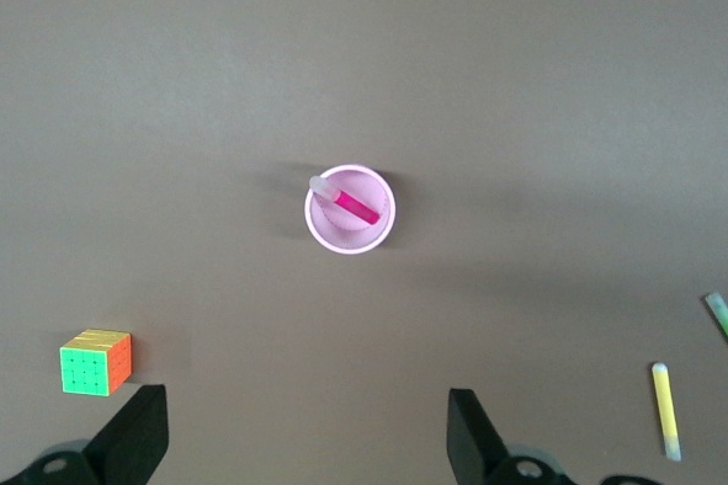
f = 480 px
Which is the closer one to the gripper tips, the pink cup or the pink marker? The pink marker.
